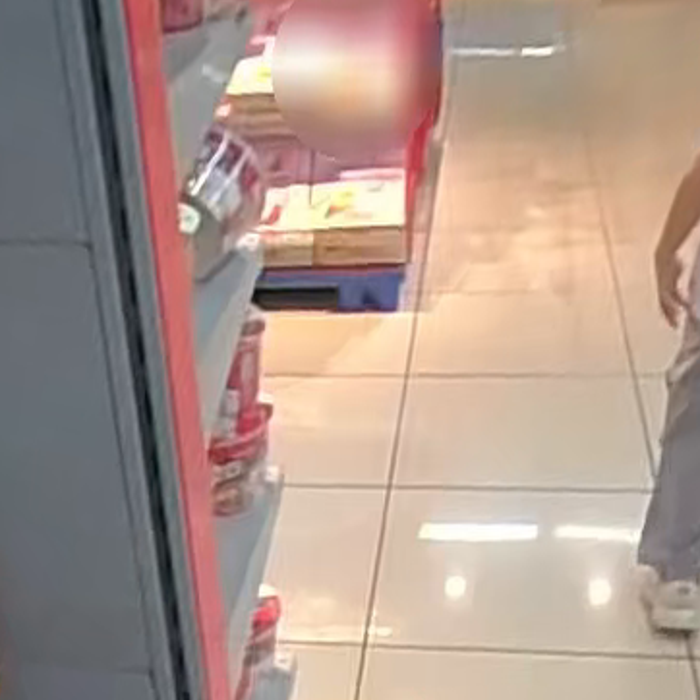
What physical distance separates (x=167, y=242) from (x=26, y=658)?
1.415ft

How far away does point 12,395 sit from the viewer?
1.02 m

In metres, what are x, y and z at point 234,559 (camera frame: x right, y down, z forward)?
(-0.146, 0.267, 1.590)

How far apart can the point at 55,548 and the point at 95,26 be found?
47.6cm

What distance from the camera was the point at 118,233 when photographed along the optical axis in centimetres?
89.0

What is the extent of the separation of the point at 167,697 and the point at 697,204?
1.79m

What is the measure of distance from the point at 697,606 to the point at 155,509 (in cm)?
182.2

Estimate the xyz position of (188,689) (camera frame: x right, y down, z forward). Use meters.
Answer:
(-0.151, 0.318, 1.157)

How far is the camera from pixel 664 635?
256.1 centimetres

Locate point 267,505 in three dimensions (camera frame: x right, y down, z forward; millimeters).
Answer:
(-105, 199, 1603)

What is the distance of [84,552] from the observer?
1106 millimetres

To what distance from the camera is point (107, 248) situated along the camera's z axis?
90.9 cm

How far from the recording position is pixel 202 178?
4.591 feet

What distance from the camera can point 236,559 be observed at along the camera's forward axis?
1.59 metres

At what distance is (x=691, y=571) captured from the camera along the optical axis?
2616 millimetres

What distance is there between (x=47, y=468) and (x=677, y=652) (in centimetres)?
182.0

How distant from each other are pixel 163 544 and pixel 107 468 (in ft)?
0.27

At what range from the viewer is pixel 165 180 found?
3.813 feet
